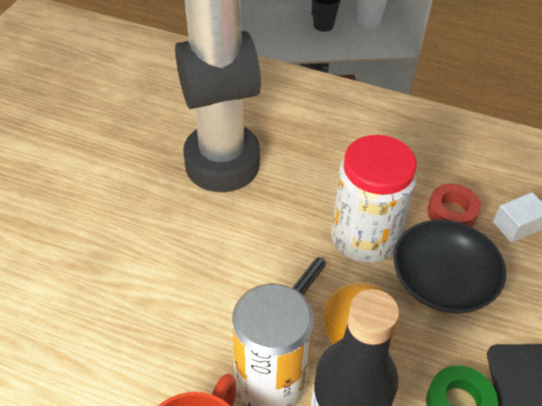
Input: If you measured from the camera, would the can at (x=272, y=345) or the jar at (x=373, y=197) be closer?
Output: the can
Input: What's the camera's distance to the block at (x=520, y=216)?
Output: 73.2 centimetres
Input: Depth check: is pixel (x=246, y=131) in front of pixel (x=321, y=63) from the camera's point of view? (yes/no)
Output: yes
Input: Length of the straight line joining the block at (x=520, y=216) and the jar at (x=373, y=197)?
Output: 19.3 centimetres
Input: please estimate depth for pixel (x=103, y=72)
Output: 92.1 centimetres
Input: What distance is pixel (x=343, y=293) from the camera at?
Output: 63.4 centimetres
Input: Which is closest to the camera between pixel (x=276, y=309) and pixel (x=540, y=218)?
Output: pixel (x=276, y=309)
